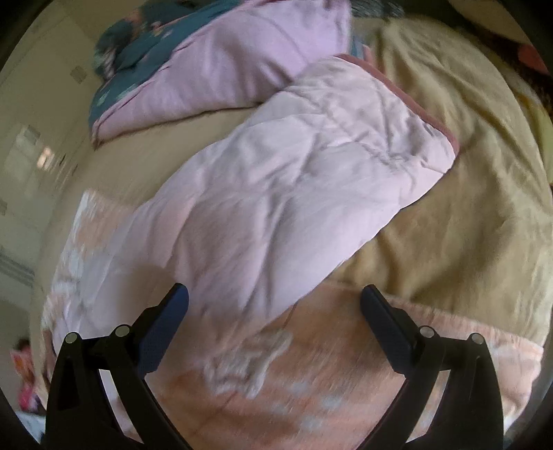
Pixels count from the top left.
- What is the depth value of the spot at pixel (205, 283) in inches? Leave out the unit.
= 4.0
- Does the spot at pixel (343, 342) or the spot at pixel (169, 114) sit farther from the camera?
= spot at pixel (169, 114)
- The spot at pixel (237, 51) vs the spot at pixel (357, 353): is the first one farther from the camera?
= Yes.
- If I'm looking through this camera, how far away is the spot at pixel (184, 59) in inches? Leave out the unit.
= 9.0
- Between the spot at pixel (237, 51) and the spot at pixel (198, 398), what's the distance in inches? Leave out the unit.
= 12.5
- Guess how far the spot at pixel (198, 398) is from the lens. Give it in inches. Leave out the unit.
= 3.7
- How far apart are the spot at pixel (357, 353) and the spot at pixel (184, 59) in real space, point to point in inches? Leave out the unit.
= 15.6
